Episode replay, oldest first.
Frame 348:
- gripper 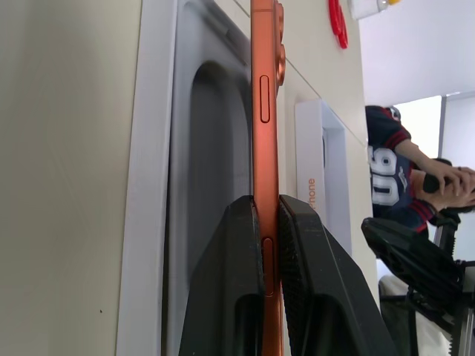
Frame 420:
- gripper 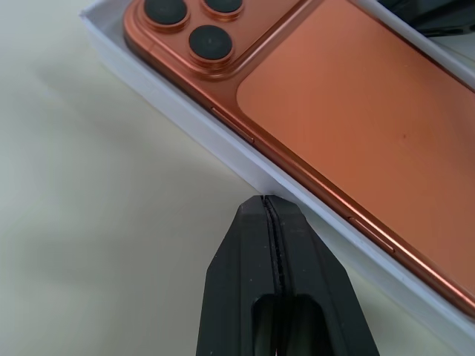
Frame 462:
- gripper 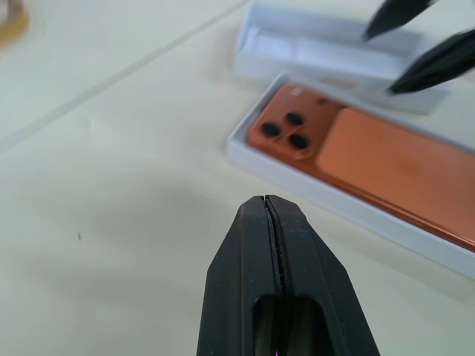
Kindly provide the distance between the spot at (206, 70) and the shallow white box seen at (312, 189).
5.8 inches
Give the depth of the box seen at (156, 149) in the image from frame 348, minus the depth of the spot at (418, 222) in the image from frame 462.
-2.0 inches
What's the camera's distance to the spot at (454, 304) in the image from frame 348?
7.6 inches
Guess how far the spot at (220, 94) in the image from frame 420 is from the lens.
3.5 inches
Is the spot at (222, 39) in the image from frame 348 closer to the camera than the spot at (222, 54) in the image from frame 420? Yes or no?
no
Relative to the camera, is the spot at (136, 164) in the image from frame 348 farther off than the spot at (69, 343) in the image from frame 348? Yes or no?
yes
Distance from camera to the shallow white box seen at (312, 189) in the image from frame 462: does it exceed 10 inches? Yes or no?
no
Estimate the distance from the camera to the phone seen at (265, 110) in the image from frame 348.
3.8 inches
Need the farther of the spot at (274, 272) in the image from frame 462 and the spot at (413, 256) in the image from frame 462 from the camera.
the spot at (413, 256) in the image from frame 462
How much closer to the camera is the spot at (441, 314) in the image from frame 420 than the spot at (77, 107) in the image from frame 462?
5.5 inches
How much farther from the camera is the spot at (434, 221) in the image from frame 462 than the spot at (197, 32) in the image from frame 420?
3.0 inches
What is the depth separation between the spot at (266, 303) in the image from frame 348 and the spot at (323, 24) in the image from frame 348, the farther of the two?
13.1 inches
